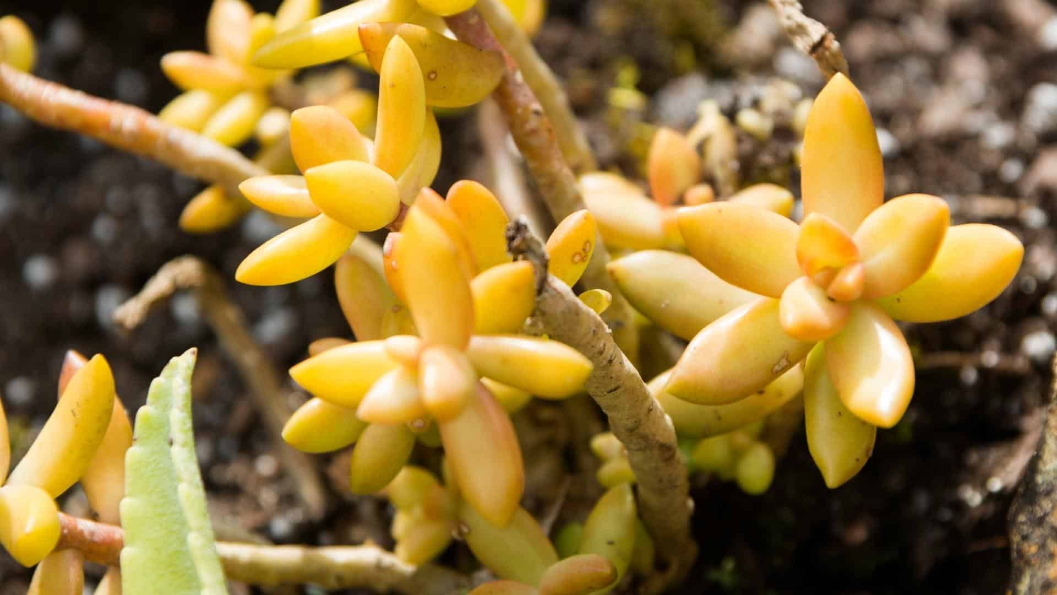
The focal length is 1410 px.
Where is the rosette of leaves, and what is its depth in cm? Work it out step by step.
Position in the image: (835, 287)
Edges: (768, 401), (873, 128)
Apparent span = sqrt((873 - 768)^2 + (401 - 128)^2) = 292 px
True span ≈ 4.7 cm
Distance from the camera = focal length * true span / apparent span = 1410 * 4.7 / 292 = 22.7 cm
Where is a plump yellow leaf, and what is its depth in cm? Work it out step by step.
Position in the image: (840, 156)
Edges: (838, 73), (845, 230)
Apparent span = sqrt((845 - 838)^2 + (230 - 73)^2) = 157 px
True span ≈ 2.6 cm
Distance from the camera = focal length * true span / apparent span = 1410 * 2.6 / 157 = 23.4 cm
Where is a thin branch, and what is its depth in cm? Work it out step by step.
Position in the image: (283, 563)
Edges: (61, 538), (467, 582)
Apparent span = sqrt((467 - 61)^2 + (582 - 538)^2) = 408 px
True span ≈ 7.9 cm
Distance from the camera = focal length * true span / apparent span = 1410 * 7.9 / 408 = 27.3 cm
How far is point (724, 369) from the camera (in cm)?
22.4
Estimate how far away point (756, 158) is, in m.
0.323
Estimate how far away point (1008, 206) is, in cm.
34.7
